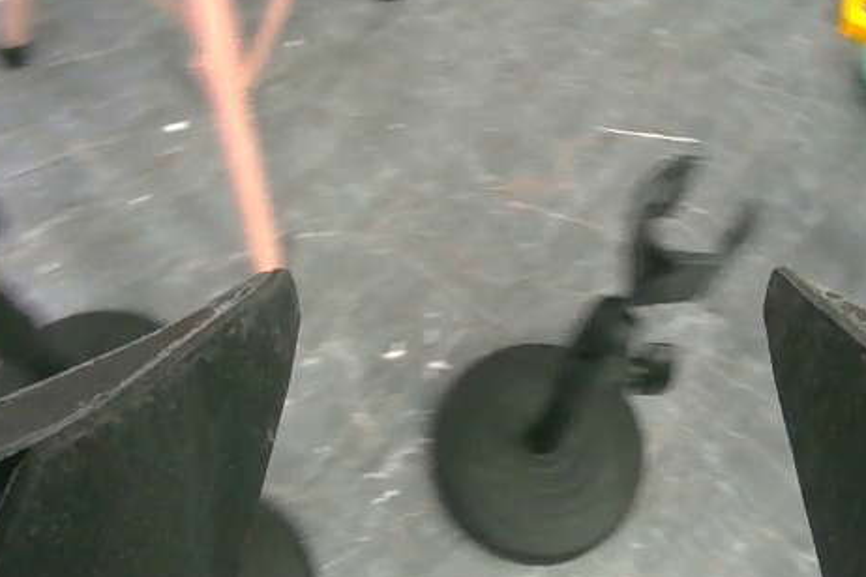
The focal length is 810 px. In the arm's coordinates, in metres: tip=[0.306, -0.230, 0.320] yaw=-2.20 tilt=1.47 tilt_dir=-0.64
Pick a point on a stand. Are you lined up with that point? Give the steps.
Stand: pixel (537, 426)
Where the gripper would land, going straight down: (444, 563)
Error right in the picture ≈ 0.040 m
Error up in the picture ≈ 0.056 m
Picture right, in the arm's axes = (cos(yaw), sin(yaw)) = (cos(-2.20), sin(-2.20)) = (-0.589, -0.808)
Picture up, in the arm's axes = (-sin(yaw), cos(yaw)) = (0.808, -0.589)
Move = error right × picture right + error up × picture up = 0.040 × (-0.589, -0.808) + 0.056 × (0.808, -0.589) = (0.022, -0.065) m
New position = tip + move = (0.306, -0.230) + (0.022, -0.065) = (0.328, -0.295) m
Length of the move = √(0.022² + (-0.065)²) = 0.069 m
Lined up (within 0.02 m)? 0.069 ≥ 0.02, so no
